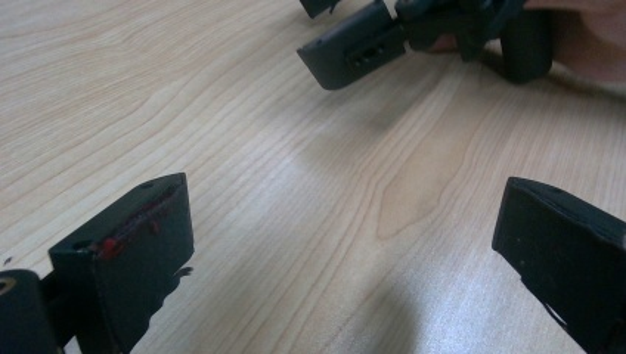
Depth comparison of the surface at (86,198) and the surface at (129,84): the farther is the surface at (129,84).
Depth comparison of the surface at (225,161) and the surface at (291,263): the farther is the surface at (225,161).
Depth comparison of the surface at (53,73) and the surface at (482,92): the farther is the surface at (482,92).
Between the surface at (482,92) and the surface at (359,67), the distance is 103 millimetres.
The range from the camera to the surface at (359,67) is 134 millimetres.
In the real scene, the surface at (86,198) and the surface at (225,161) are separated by 55 millimetres, point to point.
